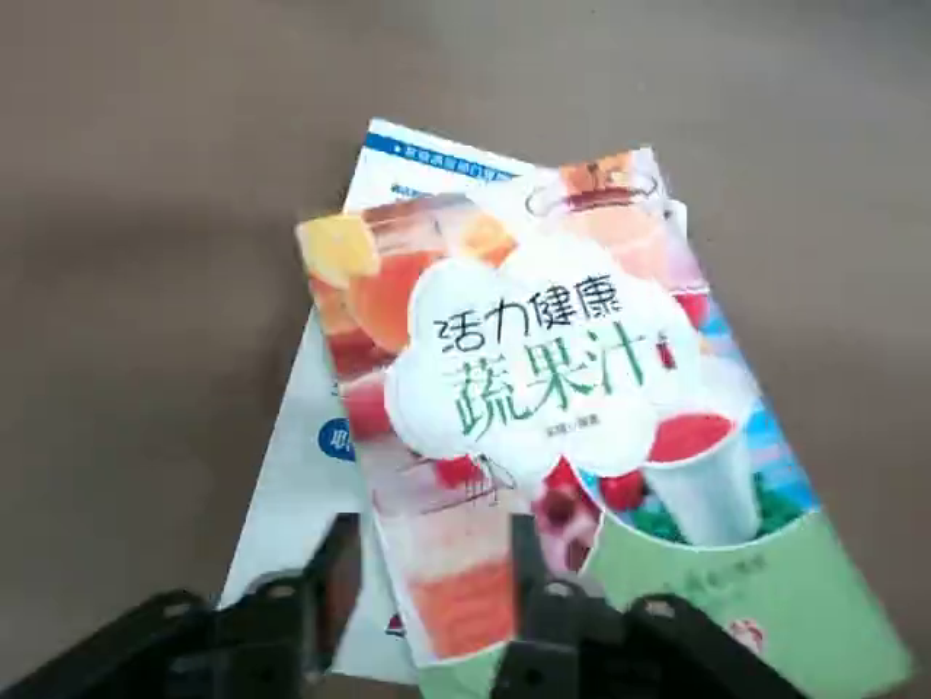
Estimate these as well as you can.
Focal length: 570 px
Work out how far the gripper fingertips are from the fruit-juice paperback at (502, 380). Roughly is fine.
10 cm
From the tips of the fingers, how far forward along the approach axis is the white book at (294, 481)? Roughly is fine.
7 cm
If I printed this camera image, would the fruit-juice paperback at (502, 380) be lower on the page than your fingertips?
No
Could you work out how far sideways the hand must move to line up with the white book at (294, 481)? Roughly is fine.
Left by 6 cm
